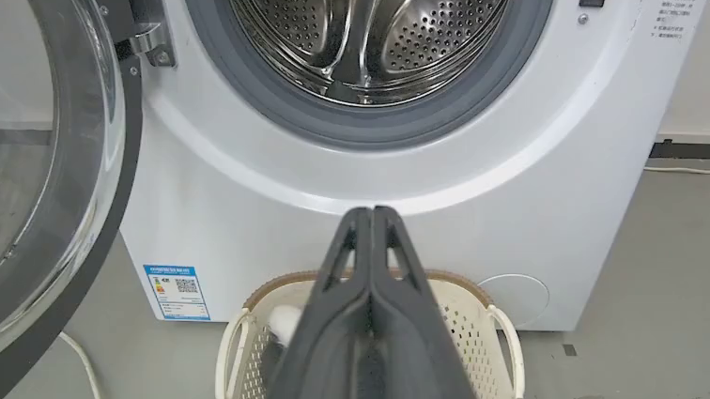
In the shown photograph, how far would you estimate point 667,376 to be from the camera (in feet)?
1.998

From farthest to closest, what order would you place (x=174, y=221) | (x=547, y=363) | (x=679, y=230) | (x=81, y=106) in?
(x=679, y=230) → (x=547, y=363) → (x=174, y=221) → (x=81, y=106)

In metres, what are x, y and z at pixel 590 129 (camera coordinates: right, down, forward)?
(0.237, -0.071, 0.450)

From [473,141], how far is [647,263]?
52.1 cm

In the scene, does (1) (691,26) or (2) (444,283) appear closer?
(1) (691,26)

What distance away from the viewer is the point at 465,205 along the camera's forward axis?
516mm

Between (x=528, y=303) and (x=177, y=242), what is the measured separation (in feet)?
1.526

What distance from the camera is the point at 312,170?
526 millimetres

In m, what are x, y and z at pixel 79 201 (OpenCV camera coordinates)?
(-0.189, 0.001, 0.321)

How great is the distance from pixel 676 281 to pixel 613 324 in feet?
0.566

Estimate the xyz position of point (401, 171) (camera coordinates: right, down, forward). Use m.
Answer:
(0.051, -0.031, 0.517)

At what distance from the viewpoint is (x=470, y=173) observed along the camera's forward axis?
0.509 m

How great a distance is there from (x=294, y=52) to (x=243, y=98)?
91mm

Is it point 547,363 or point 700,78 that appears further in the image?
point 700,78

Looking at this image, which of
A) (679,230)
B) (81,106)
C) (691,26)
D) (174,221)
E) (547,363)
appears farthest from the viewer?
(679,230)

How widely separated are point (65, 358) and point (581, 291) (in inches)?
28.66

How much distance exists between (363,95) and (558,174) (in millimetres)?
230

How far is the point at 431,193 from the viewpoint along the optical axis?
0.528 m

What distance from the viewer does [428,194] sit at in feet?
1.733

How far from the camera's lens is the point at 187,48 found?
1.497ft

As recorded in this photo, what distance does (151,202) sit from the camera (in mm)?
548

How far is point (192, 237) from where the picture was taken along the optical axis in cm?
57.6

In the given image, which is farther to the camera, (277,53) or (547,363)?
(547,363)
